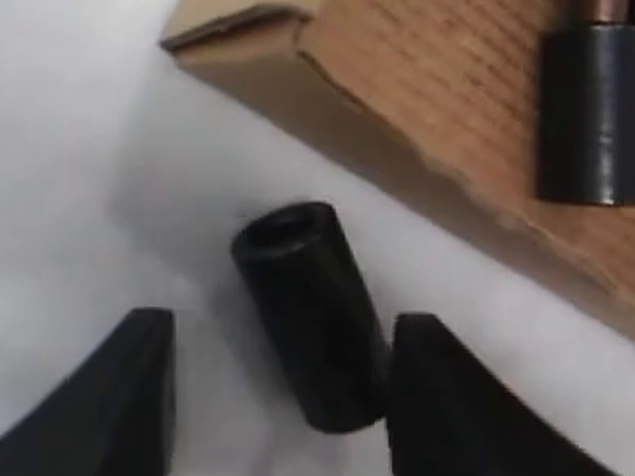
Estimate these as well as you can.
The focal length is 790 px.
Q: Tell me the actual length of the loose sleeve.
A: About 36 mm.
Q: How broad is the loose sleeve?
A: About 17 mm.
Q: What's the distance from my viewpoint to the cardboard box?
A: About 91 mm.
Q: Give an estimate of the distance between the loose sleeve at [312, 312] and the cardboard box at [288, 32].
A: About 45 mm.
